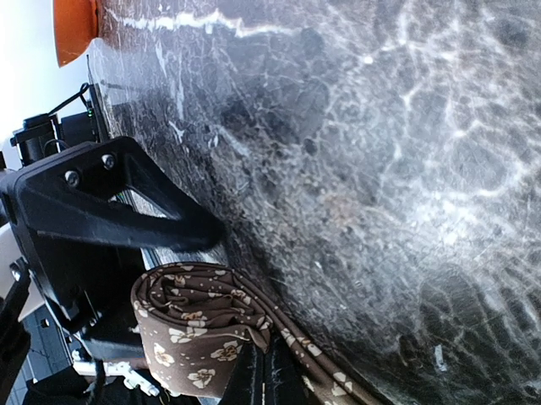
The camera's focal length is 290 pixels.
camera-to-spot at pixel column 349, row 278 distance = 2.3 in.
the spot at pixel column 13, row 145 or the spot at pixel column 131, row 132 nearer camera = The spot at pixel column 131, row 132.
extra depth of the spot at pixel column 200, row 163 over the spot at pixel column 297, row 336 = 1.0 in.
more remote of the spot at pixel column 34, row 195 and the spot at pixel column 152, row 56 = The spot at pixel column 152, row 56.
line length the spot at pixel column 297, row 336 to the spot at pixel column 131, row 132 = 8.0 in.
